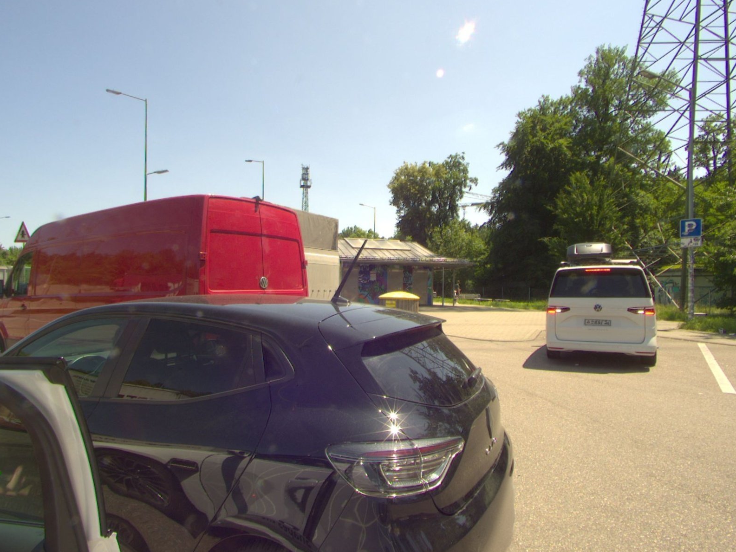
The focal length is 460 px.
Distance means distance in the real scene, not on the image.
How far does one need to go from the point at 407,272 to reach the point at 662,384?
23.2 m

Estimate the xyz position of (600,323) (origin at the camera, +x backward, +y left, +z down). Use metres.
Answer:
(-8.63, -4.31, 0.85)

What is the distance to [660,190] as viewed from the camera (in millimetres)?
55307

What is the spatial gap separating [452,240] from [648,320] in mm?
40421

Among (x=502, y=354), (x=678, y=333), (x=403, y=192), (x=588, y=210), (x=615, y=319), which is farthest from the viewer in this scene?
(x=403, y=192)

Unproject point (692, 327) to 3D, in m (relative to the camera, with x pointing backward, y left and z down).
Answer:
(-15.87, -10.91, 1.65)

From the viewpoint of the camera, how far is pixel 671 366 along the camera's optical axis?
8969mm

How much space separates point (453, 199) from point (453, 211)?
4.02 metres

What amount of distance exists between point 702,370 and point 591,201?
26932 mm

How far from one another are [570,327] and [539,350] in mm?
2388

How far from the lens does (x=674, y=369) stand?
8522 millimetres

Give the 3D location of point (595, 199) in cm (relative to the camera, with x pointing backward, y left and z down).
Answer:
(-3266, -1588, -508)

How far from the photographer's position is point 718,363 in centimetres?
930

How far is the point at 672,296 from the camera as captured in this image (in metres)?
37.7

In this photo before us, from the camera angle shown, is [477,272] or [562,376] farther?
[477,272]

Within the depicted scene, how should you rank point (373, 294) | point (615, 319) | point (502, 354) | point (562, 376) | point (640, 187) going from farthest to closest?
point (640, 187)
point (373, 294)
point (502, 354)
point (615, 319)
point (562, 376)

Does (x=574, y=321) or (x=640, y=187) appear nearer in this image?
(x=574, y=321)

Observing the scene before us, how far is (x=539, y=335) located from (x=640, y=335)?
6230 millimetres

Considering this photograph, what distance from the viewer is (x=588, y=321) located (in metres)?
8.70

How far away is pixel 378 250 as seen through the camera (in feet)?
100

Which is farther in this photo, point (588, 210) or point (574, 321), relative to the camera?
point (588, 210)

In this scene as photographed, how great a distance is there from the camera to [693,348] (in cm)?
1156

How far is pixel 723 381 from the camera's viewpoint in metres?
7.58
